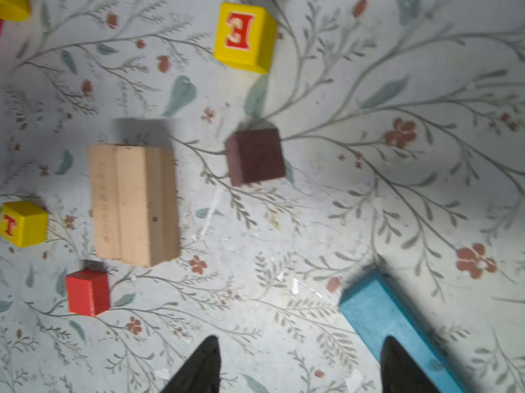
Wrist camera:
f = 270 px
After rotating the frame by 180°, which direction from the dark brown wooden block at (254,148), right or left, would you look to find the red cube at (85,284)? Right.
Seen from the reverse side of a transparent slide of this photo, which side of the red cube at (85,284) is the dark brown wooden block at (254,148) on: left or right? Left.
